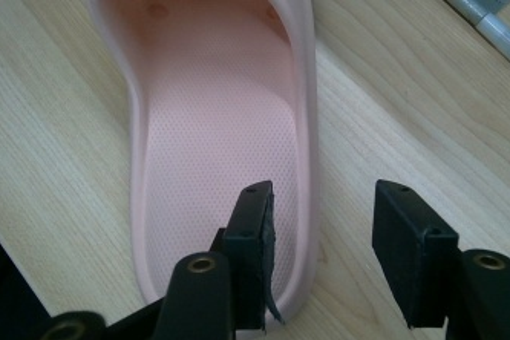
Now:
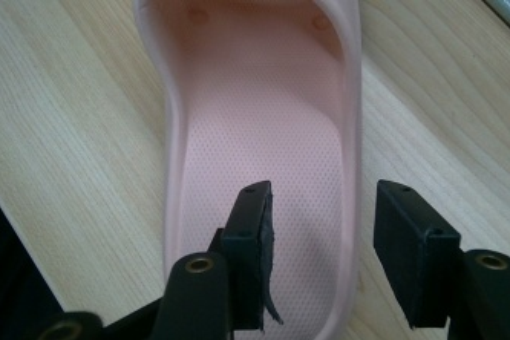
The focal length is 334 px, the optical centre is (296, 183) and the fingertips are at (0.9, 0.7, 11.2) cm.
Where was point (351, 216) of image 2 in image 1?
[306, 191]
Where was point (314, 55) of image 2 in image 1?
[268, 43]
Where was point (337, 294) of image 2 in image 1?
[296, 265]
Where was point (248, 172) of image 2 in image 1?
[210, 155]
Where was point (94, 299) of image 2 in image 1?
[67, 284]
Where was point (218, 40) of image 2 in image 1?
[176, 32]
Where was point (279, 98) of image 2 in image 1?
[236, 84]
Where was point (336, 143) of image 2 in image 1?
[290, 122]
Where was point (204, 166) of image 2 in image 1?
[167, 151]
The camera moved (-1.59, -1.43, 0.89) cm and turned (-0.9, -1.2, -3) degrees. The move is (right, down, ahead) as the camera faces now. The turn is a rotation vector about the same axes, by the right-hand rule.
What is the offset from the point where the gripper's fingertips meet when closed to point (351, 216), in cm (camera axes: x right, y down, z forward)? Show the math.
Match in image 1: (306, 191)
Lens distortion: small
Corrected for the turn = (306, 191) rotated by (0.9, 1.2, 3) degrees = (313, 186)
Disparity in x = 313 - 351 = -38 px
Pixels from centre = 313 - 296 = 17 px
Depth = (focal length · move right - pixels from centre · move ahead) / disparity = (334 · (-1.59) - 17 · 0.89) / (-38) = (-531.06 - 15.13) / (-38) = -546.19 / (-38) = 14.4 cm
Right of the camera = (x - centre x) · depth / focal length = (351 - 296) · 14.4 / 334 = 2.4 cm
Down from the camera = (y - centre y) · depth / focal length = (216 - 183) · 14.4 / 334 = 1.4 cm
From the fingertips = (right, down, depth) - fingertips = (2.4, 1.4, 14.4) - (0.9, 0.7, 11.2) = (1.5, 0.7, 3.2) cm
Between the fingers? no
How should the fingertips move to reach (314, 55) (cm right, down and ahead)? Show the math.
Match in image 1: (268, 43)
Lens distortion: small
Corrected for the turn = (268, 43) rotated by (0.9, 1.2, 3) degrees = (282, 36)
Disparity in x = 282 - 314 = -32 px
Pixels from centre = 282 - 296 = -14 px
Depth = (focal length · move right - pixels from centre · move ahead) / disparity = (334 · (-1.59) - (-14) · 0.89) / (-32) = (-531.06 - (-12.46)) / (-32) = -518.6 / (-32) = 16.2 cm
Right of the camera = (x - centre x) · depth / focal length = (314 - 296) · 16.2 / 334 = 0.9 cm
Down from the camera = (y - centre y) · depth / focal length = (55 - 183) · 16.2 / 334 = -6.2 cm
From the fingertips = (right, down, depth) - fingertips = (0.9, -6.2, 16.2) - (0.9, 0.7, 11.2) = (0.0, -6.9, 5.0) cm
Between the fingers? no
